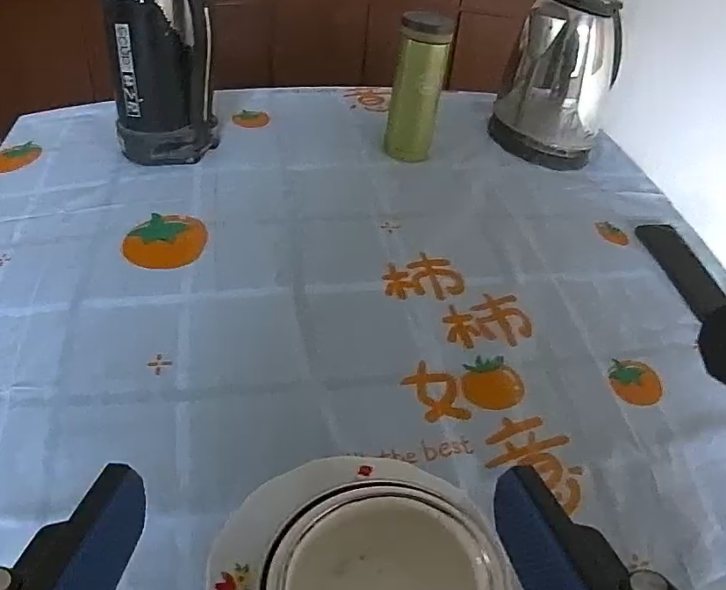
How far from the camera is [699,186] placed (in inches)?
73.93

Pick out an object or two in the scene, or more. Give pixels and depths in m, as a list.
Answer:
- green bottle [420,86]: 0.603 m
- steel kettle [560,72]: 0.644 m
- dark flask [158,29]: 0.503 m
- table [222,320]: 0.454 m

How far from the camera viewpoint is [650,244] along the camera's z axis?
0.603 m

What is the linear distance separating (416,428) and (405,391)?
3.5cm

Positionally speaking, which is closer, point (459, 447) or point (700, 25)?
point (459, 447)

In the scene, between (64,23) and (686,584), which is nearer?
(686,584)

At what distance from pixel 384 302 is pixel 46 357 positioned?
306mm

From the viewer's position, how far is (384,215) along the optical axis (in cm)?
58.3

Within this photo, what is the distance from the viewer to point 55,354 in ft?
1.334

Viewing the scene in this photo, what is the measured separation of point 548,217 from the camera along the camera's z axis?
620 millimetres

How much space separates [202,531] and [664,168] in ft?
7.823

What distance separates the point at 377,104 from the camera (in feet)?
2.567

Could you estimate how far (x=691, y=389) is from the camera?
1.492ft

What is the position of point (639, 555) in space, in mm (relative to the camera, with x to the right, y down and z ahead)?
(214, 191, 335)

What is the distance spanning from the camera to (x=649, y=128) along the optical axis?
7.028 feet

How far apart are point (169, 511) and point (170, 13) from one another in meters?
0.486

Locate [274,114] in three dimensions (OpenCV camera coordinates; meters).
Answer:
(-0.122, -0.258, 0.732)

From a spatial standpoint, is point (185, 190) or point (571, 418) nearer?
point (571, 418)
